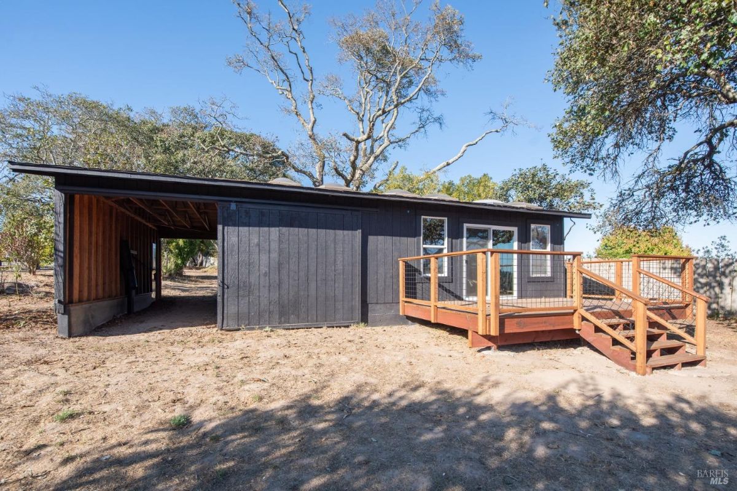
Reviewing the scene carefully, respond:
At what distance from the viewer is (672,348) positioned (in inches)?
219

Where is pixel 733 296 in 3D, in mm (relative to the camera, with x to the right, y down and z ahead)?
(9408, 1306, 9562)

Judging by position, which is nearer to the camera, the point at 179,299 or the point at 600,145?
the point at 600,145

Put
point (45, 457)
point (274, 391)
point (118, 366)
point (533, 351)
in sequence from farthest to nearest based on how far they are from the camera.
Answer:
point (533, 351), point (118, 366), point (274, 391), point (45, 457)

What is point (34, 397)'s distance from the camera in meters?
3.42

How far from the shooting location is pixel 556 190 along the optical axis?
62.5 ft

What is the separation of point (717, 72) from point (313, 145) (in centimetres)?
1656

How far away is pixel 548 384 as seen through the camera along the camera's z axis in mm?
4164

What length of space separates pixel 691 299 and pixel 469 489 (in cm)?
674

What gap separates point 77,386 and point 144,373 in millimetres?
606

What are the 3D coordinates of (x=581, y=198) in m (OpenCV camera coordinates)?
(11.04, -2.43, 19.20)

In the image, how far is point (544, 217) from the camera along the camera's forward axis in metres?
9.23

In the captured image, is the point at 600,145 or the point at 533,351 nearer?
the point at 533,351

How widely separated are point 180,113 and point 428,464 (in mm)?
21220

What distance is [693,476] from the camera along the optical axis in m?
2.40

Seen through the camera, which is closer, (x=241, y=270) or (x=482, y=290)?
(x=482, y=290)

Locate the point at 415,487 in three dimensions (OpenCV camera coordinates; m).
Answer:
(0.28, 1.43, 2.19)

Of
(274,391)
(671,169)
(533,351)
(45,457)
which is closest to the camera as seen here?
(45,457)

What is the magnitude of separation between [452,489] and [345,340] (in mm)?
3991

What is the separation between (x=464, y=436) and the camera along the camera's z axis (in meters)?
2.86

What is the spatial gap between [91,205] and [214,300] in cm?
625

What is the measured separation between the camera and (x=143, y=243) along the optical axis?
10406mm

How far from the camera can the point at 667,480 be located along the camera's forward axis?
234 cm
